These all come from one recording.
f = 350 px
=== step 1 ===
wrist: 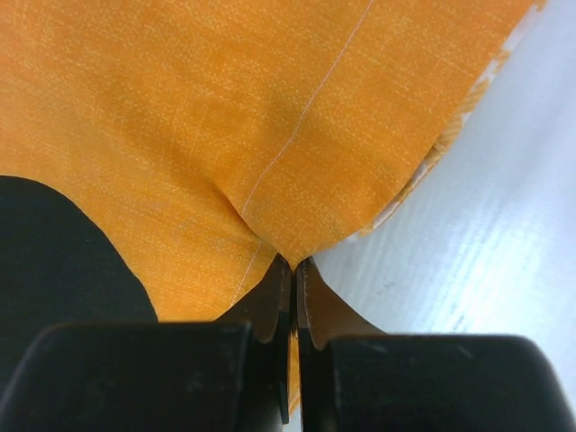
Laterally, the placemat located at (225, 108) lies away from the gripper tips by 3 cm to the left.
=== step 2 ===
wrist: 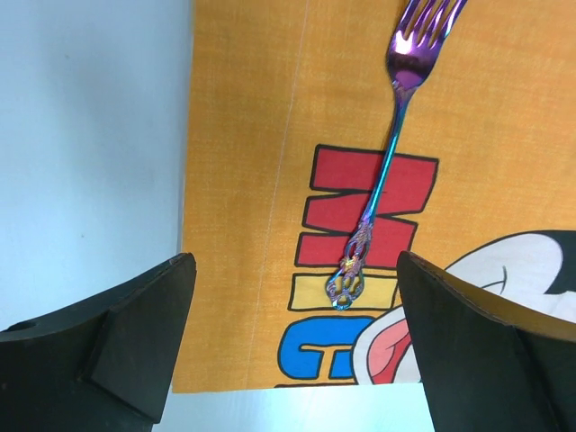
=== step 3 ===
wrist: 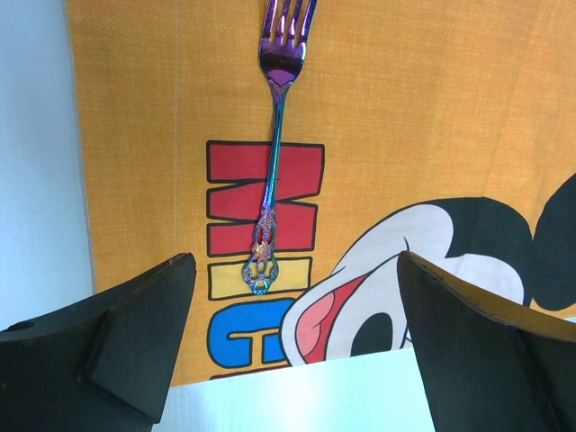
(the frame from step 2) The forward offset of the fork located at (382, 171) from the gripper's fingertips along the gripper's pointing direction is 6 cm.
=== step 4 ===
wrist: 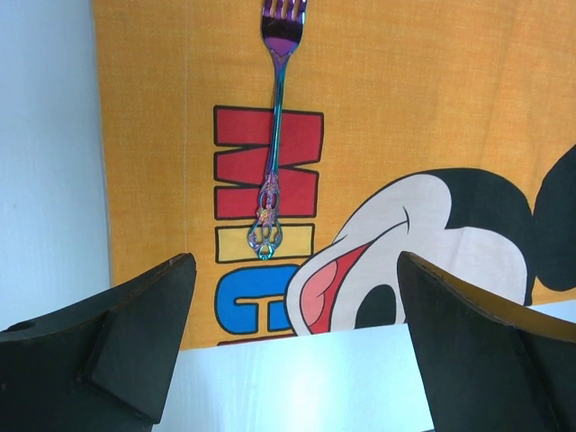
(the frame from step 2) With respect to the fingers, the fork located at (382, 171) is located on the right.
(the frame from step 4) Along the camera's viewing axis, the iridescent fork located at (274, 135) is 23 cm out.
